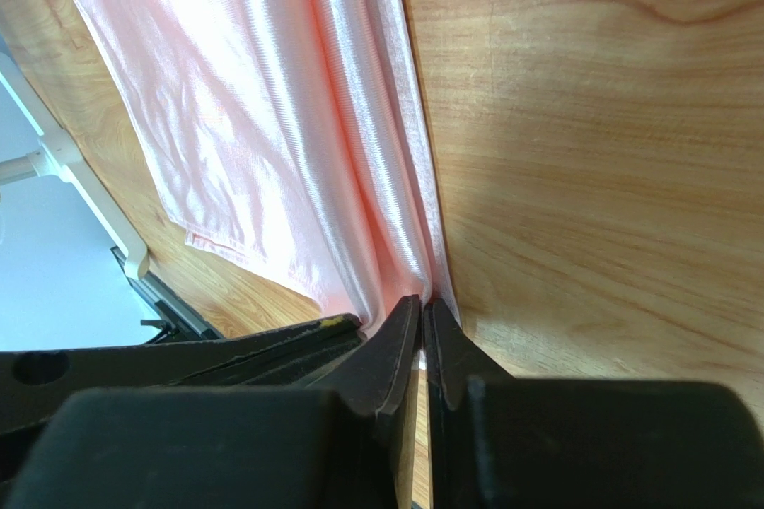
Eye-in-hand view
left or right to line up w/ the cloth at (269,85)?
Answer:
Left.
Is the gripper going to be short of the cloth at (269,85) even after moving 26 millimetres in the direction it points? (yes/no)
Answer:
Yes.
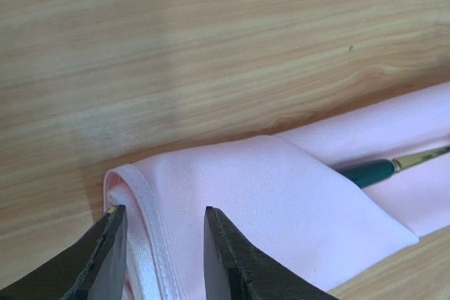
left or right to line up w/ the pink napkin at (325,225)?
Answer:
Right.
